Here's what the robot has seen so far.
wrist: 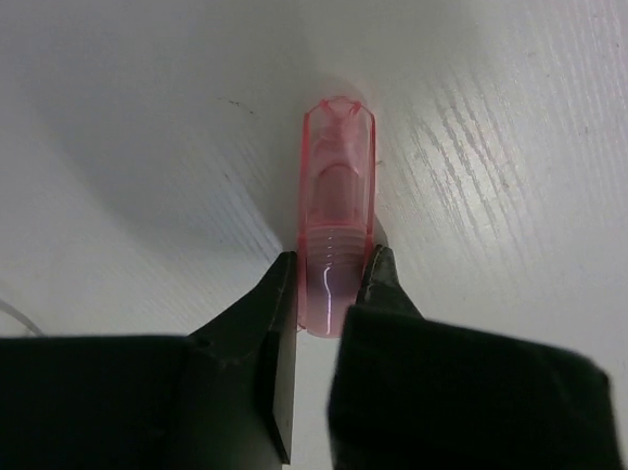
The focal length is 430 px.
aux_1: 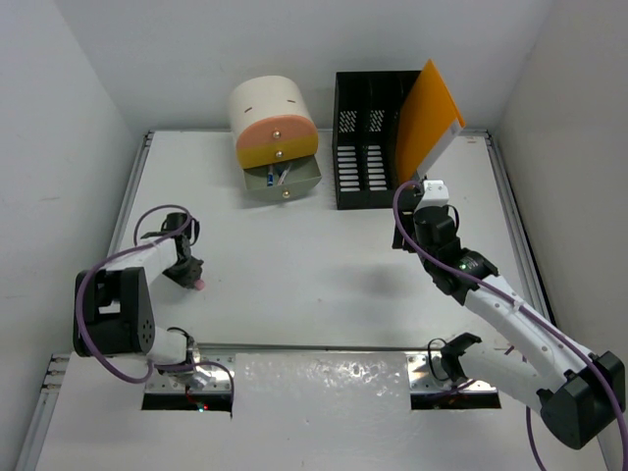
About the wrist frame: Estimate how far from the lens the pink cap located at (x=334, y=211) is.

0.130m

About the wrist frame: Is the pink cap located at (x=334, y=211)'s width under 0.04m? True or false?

true

